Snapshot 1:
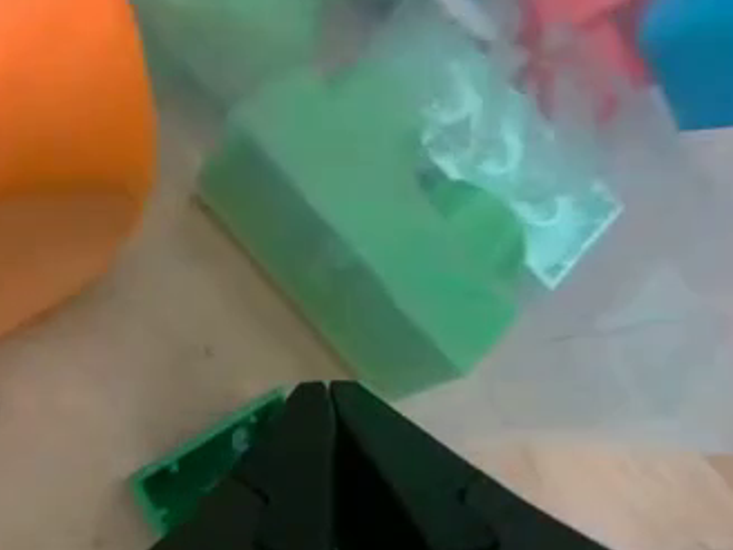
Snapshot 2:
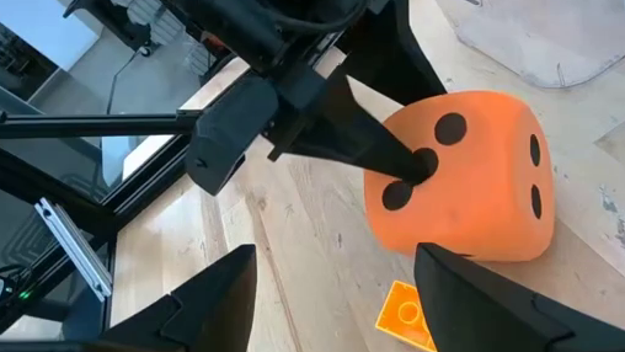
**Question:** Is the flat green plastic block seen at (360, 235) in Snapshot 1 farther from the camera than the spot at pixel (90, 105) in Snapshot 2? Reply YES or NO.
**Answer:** NO

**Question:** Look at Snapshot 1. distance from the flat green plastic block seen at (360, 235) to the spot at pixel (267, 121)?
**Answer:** 2.7 cm

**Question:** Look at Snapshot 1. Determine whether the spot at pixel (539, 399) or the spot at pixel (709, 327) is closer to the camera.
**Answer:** the spot at pixel (539, 399)

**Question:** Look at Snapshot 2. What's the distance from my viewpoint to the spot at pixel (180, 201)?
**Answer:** 50.9 cm

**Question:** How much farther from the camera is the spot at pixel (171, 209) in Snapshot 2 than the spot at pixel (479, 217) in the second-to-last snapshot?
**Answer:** 35.8 cm

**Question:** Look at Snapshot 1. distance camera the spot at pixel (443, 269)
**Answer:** 14.3 cm

